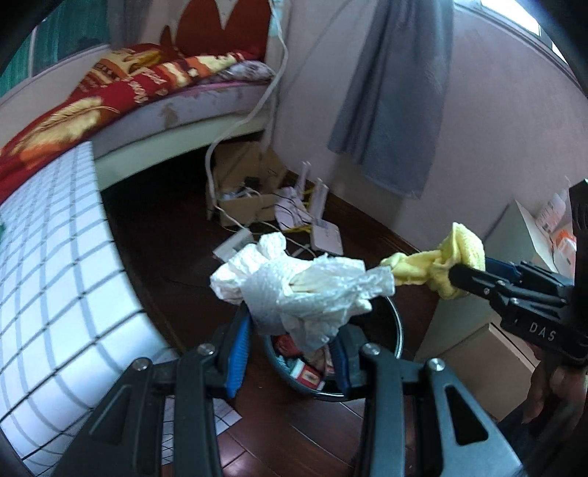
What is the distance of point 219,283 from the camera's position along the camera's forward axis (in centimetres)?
12.2

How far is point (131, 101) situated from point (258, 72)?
1.484 ft

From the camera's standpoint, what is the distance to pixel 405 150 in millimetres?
435

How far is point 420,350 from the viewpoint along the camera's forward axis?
520 millimetres

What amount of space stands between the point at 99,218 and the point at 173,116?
535 millimetres

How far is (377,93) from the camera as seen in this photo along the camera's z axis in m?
0.419

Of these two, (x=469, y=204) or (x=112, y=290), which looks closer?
(x=112, y=290)

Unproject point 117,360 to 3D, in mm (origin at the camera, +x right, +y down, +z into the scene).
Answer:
(-104, 67, 97)

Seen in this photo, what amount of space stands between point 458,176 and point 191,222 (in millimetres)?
926

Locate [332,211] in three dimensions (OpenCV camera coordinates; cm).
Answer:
(18.6, -16.1, 89.6)

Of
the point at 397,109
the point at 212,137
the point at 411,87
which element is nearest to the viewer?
the point at 411,87

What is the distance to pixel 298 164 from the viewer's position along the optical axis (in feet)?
3.031

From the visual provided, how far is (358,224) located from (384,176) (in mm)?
357

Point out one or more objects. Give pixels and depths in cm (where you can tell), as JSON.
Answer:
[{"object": "bin", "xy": [398, 330], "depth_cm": 33.0}, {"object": "checked table", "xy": [55, 275]}, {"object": "crumpled white tissue wad", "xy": [294, 289], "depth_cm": 10.0}]

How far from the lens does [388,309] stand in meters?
0.367

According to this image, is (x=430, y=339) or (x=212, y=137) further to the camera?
(x=212, y=137)

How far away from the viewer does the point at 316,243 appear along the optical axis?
718 millimetres

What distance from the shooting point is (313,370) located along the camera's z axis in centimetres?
44.9
